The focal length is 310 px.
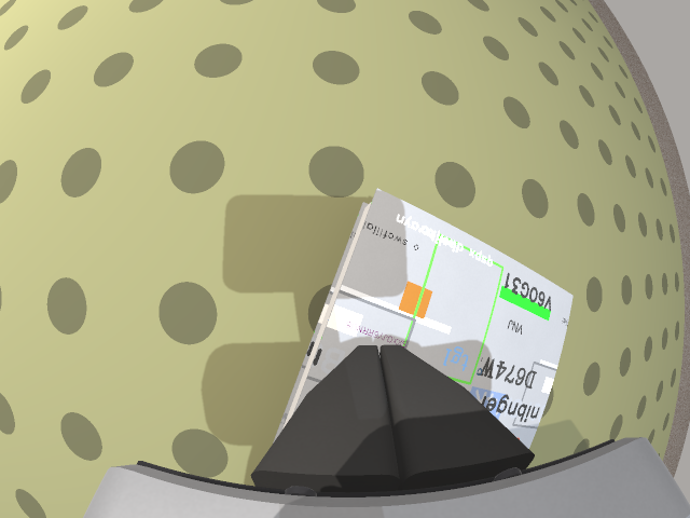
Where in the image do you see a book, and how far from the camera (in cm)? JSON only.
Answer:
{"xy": [442, 312], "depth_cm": 11.0}

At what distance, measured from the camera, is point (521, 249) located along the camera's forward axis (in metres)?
0.145

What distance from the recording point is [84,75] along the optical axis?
0.330 feet

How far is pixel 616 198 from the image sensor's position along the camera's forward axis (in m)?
0.183

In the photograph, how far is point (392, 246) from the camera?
108 mm

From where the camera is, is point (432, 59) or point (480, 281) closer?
point (480, 281)

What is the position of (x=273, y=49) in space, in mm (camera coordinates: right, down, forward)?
(-35, -103, 126)

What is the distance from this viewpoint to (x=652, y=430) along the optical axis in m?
0.182

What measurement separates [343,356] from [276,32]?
0.155 metres

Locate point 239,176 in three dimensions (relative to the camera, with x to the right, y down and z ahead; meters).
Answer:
(-0.042, -0.033, 0.116)

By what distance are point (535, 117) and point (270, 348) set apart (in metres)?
0.208

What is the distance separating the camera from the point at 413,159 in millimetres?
136

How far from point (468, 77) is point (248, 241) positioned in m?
0.156

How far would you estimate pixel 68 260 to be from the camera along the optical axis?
0.093 m

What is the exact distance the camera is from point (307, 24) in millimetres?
133

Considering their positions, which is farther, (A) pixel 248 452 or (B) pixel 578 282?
(B) pixel 578 282

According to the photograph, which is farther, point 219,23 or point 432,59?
point 432,59
